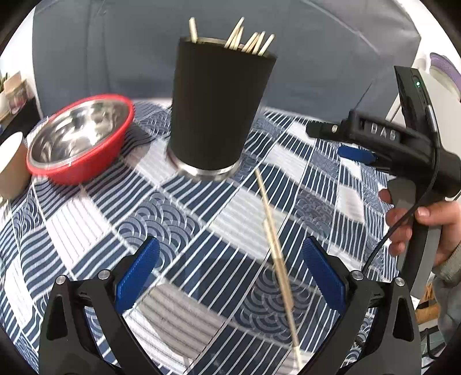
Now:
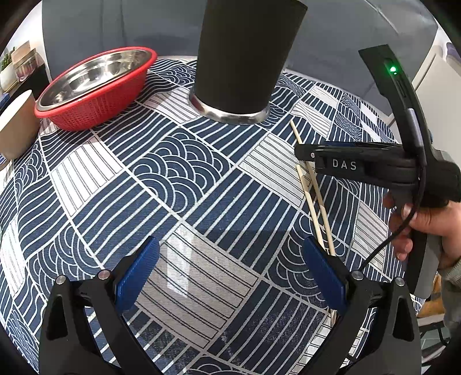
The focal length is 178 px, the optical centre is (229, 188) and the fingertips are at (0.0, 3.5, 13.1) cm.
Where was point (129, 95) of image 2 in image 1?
[112, 154]
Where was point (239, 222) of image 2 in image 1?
[208, 277]
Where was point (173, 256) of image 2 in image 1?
[154, 306]
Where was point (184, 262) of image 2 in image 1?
[163, 310]
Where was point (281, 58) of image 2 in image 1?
[252, 108]
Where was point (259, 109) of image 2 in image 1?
[231, 163]
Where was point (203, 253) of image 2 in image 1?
[178, 303]
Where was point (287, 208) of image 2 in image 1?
[251, 263]
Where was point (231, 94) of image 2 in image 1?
[202, 154]
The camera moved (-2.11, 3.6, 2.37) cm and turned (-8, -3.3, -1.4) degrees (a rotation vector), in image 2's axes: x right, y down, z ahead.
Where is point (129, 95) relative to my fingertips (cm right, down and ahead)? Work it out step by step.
Match in image 1: (112, 154)
Lens distortion: too large to triangulate
Estimated depth ≈ 15.9 cm
Right of the camera ≈ -11.4 cm
Down from the camera ≈ -10.5 cm
Offset = (right, down, depth) - fingertips = (-11.4, -10.5, 15.9) - (0.0, 3.5, 13.1) = (-11.4, -14.0, 2.8) cm
Between the fingers? no
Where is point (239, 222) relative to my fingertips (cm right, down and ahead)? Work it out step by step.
Match in image 1: (208, 277)
Lens distortion: too large to triangulate
Estimated depth ≈ 14.4 cm
Right of the camera = (x - centre x) × depth / focal length = (239 - 229) × 14.4 / 178 = 0.8 cm
Down from the camera = (y - centre y) × depth / focal length = (222 - 188) × 14.4 / 178 = 2.8 cm
Offset = (right, down, depth) - fingertips = (0.8, 2.8, 14.4) - (0.0, 3.5, 13.1) = (0.8, -0.7, 1.3) cm
Between the fingers? maybe
